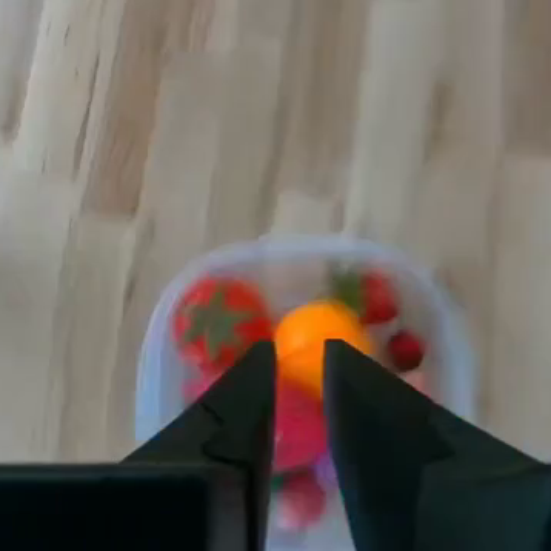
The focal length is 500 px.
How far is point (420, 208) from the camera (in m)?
0.308
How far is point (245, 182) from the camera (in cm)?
31.7
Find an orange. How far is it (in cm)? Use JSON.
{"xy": [317, 322], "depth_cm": 25.8}
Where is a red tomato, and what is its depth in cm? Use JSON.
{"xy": [222, 322], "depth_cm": 25.5}
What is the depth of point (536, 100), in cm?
31.1
